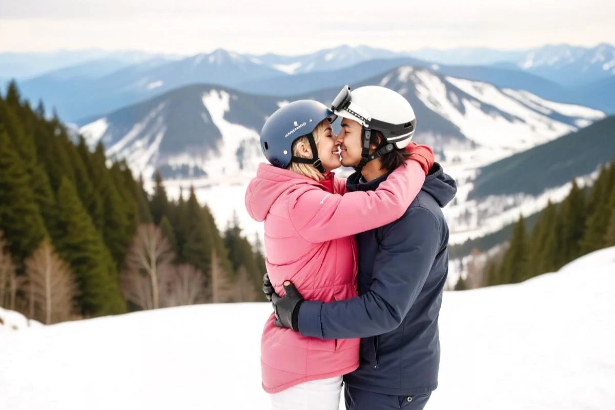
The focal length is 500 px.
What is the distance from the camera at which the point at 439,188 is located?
2.99 m

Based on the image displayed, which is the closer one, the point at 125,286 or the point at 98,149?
the point at 125,286

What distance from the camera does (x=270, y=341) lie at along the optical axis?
3.07 metres

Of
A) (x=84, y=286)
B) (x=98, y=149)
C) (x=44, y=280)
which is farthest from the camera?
(x=98, y=149)

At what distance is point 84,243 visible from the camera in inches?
1220

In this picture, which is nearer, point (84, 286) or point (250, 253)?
point (84, 286)

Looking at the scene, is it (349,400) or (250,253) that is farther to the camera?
(250,253)

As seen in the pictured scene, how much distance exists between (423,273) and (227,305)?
917cm

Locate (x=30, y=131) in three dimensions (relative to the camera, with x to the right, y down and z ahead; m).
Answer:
(-21.59, -5.73, 39.25)

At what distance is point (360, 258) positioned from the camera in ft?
9.82

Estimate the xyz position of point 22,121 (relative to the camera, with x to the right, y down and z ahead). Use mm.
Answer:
(-22449, -6567, 39719)

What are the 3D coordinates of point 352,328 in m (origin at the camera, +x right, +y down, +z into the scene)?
(0.25, 0.67, 2.75)

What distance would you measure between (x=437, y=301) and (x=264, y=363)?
113cm

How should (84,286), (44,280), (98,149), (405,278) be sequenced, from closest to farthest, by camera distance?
(405,278)
(44,280)
(84,286)
(98,149)

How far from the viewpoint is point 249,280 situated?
43.3 metres

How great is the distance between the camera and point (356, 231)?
8.93 feet

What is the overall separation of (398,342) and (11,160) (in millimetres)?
32882

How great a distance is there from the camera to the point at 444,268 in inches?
122

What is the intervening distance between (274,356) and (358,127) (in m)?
1.45

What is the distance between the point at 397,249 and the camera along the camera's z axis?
273 centimetres

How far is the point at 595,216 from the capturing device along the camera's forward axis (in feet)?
130

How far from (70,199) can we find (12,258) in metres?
4.87

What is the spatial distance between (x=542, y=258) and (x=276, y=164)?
45.9m
